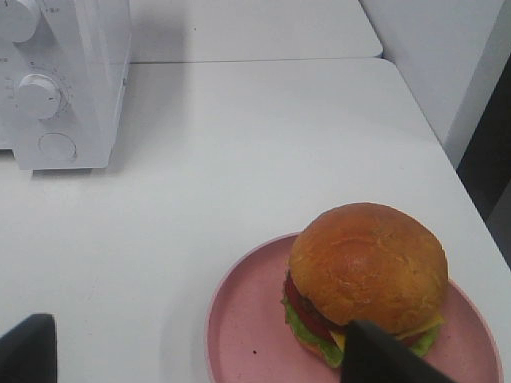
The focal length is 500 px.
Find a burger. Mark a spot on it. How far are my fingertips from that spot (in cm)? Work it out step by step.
Where the fingertips would meet: pixel (205, 351), depth ~ 12.0 cm
Burger: pixel (366, 285), depth ~ 32.3 cm
Forward = object depth - fingertip depth = 32.3 - 12.0 = 20.3 cm
Right of the fingertips ~ 10.4 cm
Down from the fingertips ~ 1.0 cm
Total distance = sqrt(forward**2 + right**2 + down**2) = sqrt(20.3**2 + 10.4**2 + 1.0**2) = 22.8 cm
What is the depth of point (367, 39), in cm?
71.4
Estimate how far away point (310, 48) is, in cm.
70.1
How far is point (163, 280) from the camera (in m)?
0.431
